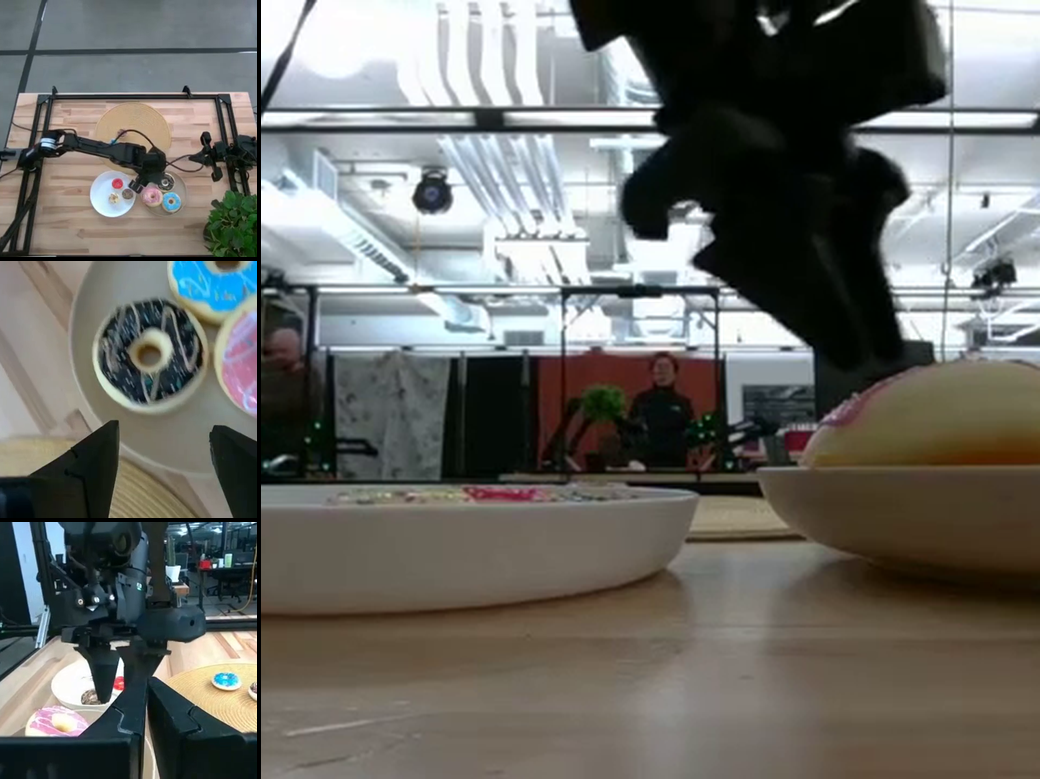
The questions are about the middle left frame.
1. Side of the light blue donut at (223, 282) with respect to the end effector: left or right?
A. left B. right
B.
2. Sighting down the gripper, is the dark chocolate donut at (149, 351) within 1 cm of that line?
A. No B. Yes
A.
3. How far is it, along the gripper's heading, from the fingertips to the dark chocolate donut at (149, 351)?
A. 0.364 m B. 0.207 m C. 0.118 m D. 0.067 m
D.
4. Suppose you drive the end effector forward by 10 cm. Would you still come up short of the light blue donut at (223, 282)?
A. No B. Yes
A.
